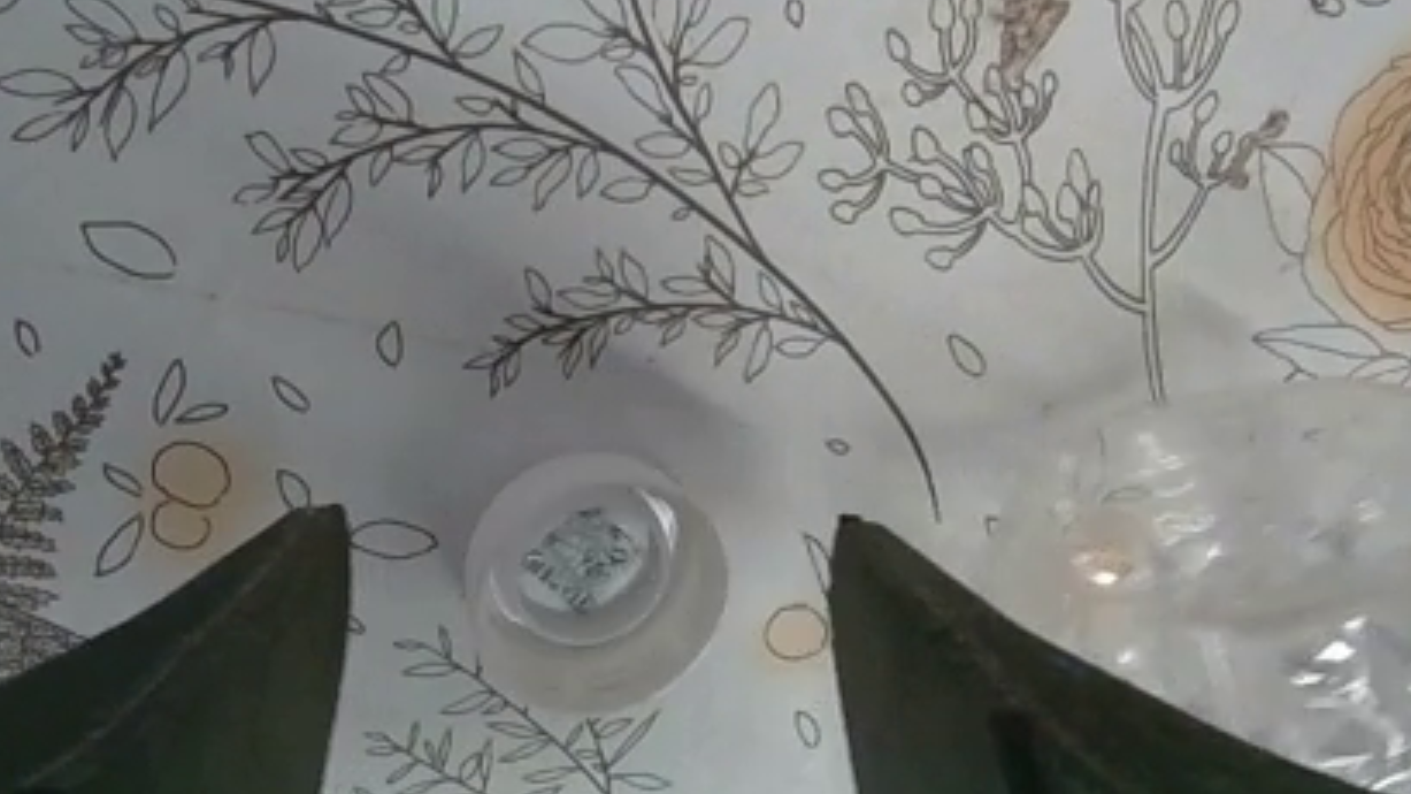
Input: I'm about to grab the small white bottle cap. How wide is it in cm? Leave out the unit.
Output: 3.2
